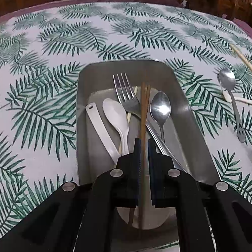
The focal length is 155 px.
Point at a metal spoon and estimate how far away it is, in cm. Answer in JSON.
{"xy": [160, 107], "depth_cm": 20.3}
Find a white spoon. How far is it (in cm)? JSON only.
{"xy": [115, 114], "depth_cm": 18.3}
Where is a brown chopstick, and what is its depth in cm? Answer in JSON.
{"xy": [144, 109], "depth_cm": 20.4}
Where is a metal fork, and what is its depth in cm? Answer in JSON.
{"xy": [124, 91], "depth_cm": 21.7}
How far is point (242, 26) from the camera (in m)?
1.000
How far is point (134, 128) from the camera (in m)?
0.198
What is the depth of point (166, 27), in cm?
41.4
